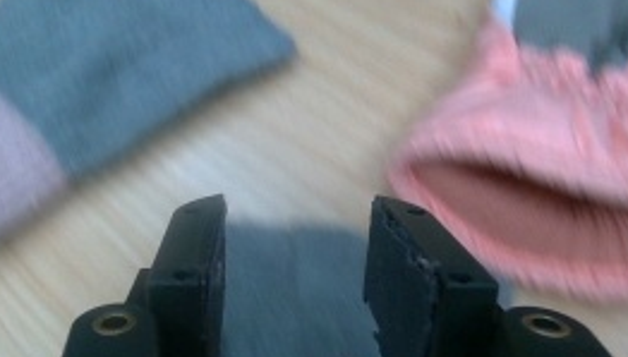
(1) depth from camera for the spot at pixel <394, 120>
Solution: 8 inches
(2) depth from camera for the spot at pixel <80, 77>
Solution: 7 inches
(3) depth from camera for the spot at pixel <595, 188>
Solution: 6 inches
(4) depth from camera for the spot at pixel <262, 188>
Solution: 7 inches
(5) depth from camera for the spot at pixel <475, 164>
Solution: 6 inches
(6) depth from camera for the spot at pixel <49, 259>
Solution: 6 inches
